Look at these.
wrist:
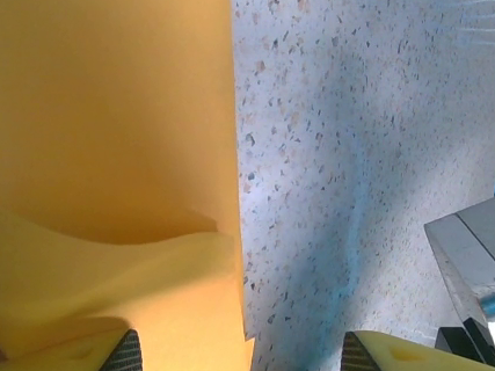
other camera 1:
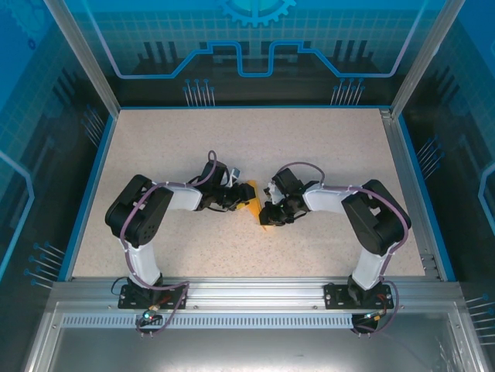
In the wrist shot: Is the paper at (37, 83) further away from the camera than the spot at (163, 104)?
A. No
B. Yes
A. No
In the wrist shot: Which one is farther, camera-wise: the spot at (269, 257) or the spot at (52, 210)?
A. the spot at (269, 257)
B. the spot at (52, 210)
A. the spot at (269, 257)
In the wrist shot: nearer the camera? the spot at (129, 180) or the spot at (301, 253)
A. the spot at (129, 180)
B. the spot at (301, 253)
A. the spot at (129, 180)
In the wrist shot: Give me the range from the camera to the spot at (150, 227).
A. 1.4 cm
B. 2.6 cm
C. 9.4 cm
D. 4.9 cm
C. 9.4 cm
